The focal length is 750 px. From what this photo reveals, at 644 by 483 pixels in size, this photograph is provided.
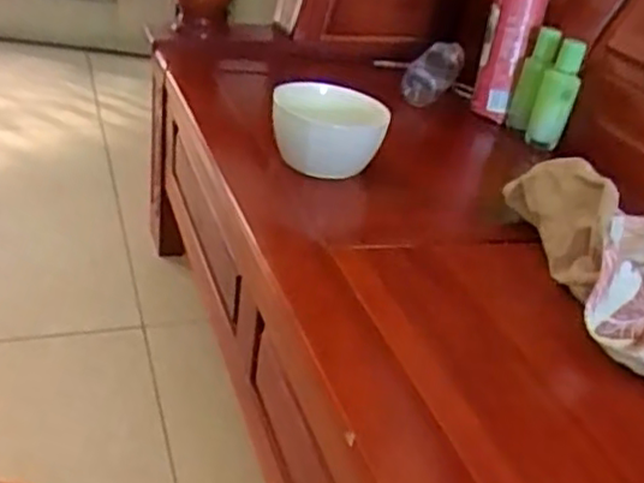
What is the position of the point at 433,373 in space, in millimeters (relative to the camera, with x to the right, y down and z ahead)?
(88, 105, 601)

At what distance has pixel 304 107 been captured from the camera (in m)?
0.941

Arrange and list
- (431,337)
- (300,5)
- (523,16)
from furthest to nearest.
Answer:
(300,5) → (523,16) → (431,337)

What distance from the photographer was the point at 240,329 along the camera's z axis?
86.7 cm

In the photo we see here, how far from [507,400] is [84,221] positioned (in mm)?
1027

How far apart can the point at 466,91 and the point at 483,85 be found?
0.074 meters

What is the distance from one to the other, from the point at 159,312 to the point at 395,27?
612 mm

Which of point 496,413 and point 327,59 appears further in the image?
point 327,59

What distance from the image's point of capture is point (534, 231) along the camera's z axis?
85.8 cm

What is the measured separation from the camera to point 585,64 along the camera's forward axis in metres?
1.026

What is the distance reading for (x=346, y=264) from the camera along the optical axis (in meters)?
0.714

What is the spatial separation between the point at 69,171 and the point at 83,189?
0.076 metres

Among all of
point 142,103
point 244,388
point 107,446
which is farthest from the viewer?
point 142,103

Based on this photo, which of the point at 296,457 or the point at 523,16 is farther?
the point at 523,16

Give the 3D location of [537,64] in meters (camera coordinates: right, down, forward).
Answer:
(0.314, -0.258, 1.094)

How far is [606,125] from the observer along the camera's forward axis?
3.364ft

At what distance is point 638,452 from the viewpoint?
61.2 cm

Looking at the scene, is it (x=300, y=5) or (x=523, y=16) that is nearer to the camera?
(x=523, y=16)

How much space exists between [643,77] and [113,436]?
0.830m

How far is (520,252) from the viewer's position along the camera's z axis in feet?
2.637

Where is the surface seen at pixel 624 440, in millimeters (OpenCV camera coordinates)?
(248, 163, 622)

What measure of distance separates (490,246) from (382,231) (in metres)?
0.119

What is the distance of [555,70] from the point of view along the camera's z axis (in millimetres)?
1052
